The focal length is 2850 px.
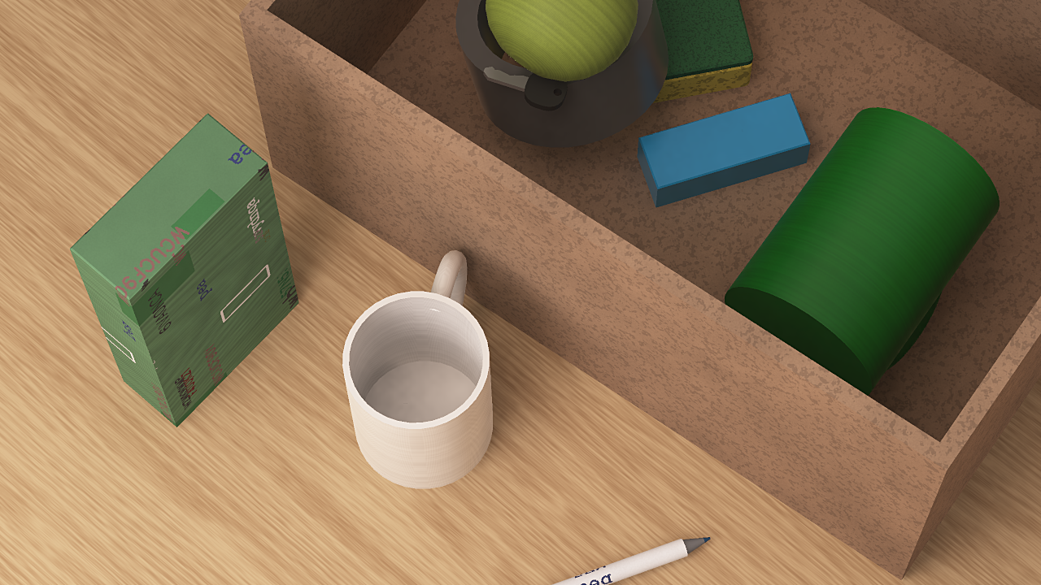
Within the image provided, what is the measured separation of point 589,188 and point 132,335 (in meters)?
0.267

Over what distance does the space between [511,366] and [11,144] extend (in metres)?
0.285

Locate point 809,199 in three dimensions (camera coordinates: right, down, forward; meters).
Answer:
(0.136, -0.044, 1.341)

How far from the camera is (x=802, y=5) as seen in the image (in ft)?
4.878

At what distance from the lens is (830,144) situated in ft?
4.781

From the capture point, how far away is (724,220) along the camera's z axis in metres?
1.442

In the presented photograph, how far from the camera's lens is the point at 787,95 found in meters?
1.440

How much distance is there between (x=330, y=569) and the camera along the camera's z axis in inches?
54.31

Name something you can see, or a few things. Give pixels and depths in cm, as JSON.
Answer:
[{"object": "box", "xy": [189, 269], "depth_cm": 128.1}, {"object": "mug", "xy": [421, 382], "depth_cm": 141.0}]

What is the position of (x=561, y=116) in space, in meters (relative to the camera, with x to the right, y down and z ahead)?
(0.020, -0.085, 1.378)

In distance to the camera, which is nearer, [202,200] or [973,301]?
[202,200]

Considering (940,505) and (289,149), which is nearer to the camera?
(940,505)

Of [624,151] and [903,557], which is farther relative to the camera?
[624,151]

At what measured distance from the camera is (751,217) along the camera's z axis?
144.3cm

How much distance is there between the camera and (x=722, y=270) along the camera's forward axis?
56.38 inches

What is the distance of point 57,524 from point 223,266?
0.171m

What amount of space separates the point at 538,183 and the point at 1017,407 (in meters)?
0.265

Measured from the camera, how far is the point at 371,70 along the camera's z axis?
58.09 inches
